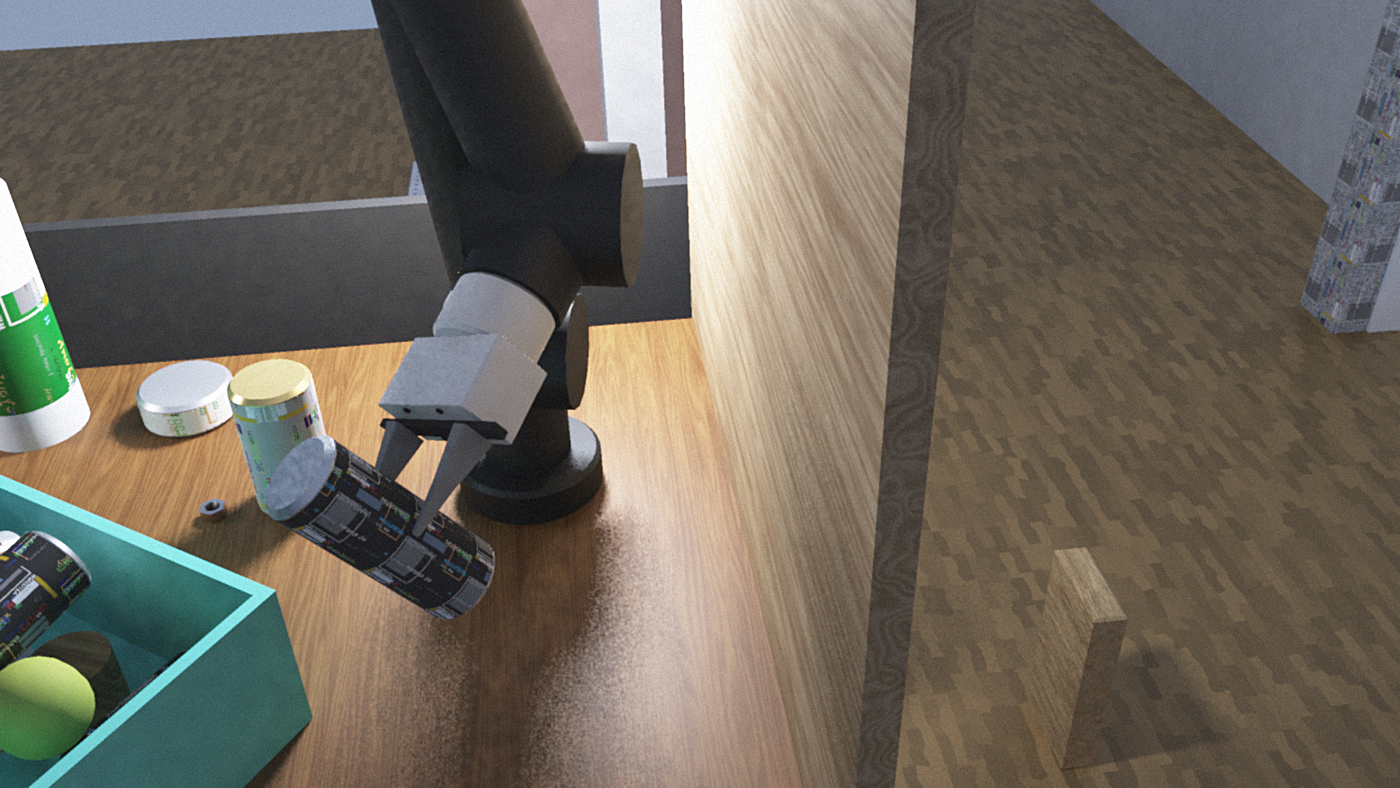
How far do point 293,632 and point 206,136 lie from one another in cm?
367.7

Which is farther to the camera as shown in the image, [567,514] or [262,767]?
[567,514]

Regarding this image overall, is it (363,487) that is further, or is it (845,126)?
(363,487)

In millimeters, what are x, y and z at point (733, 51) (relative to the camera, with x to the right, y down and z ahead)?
(22, -227, 817)

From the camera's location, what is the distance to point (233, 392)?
0.97m

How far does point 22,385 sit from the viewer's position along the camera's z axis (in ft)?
3.56

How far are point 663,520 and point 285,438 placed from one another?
31.1 cm

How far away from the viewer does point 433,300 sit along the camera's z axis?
1.35 m

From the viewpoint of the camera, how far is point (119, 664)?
2.939 feet

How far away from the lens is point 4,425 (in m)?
1.10

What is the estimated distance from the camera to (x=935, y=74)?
0.41 m

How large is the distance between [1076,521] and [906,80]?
7.091 feet

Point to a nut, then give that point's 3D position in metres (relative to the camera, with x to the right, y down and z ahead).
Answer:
(213, 511), at (-0.406, 0.098, 1.027)

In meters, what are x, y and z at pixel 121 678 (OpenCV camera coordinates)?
(-0.403, 0.198, 0.857)

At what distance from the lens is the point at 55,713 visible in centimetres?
73.8

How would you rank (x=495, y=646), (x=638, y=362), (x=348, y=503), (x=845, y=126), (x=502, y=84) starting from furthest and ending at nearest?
(x=638, y=362) > (x=495, y=646) > (x=502, y=84) > (x=348, y=503) > (x=845, y=126)

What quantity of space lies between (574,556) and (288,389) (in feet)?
0.86

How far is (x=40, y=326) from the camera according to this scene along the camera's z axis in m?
1.08
